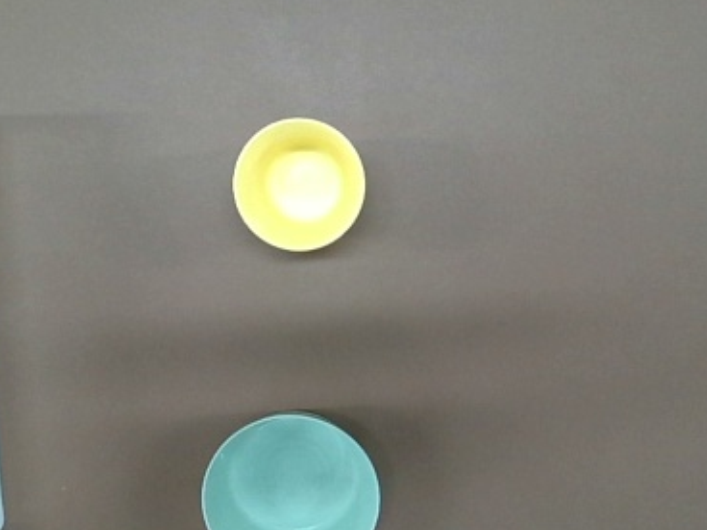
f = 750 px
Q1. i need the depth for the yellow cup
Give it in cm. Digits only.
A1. 50.9

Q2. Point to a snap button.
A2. can't see any snap button

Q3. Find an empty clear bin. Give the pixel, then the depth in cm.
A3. not visible

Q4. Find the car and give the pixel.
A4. no car visible

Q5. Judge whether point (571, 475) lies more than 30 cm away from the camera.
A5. yep

